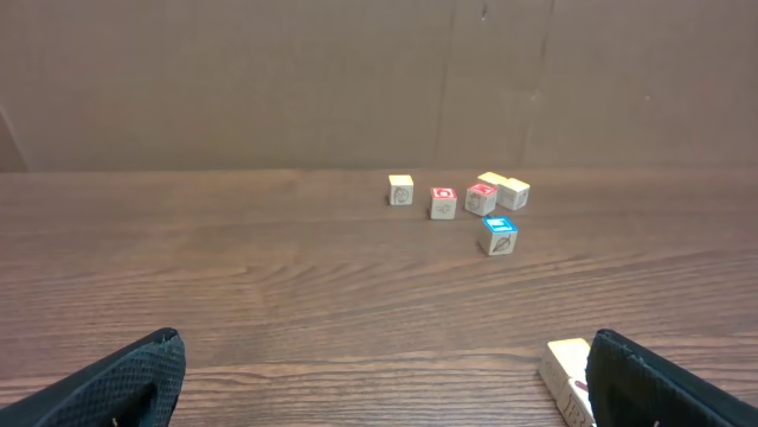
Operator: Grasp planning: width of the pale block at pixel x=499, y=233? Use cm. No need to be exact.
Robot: 4 cm
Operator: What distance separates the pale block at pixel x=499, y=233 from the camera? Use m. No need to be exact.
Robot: 0.41 m
